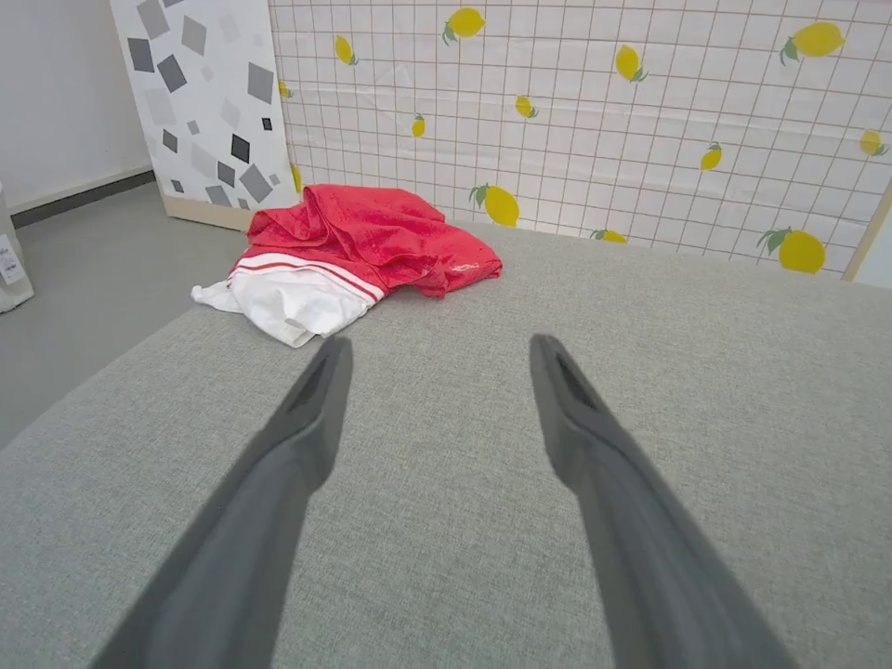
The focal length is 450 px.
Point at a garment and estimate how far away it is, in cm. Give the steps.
Pixel: (343, 247)
Endpoints: (198, 302), (443, 218)
Apparent span = √((443 - 198)² + (302 - 218)²) = 259 px
True span ≈ 23.4 cm
Distance from the camera = focal length · true span / apparent span = 450 · 23.4 / 259 = 40.7 cm
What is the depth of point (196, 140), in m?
1.264
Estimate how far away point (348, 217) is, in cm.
38.2
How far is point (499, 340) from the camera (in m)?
0.323
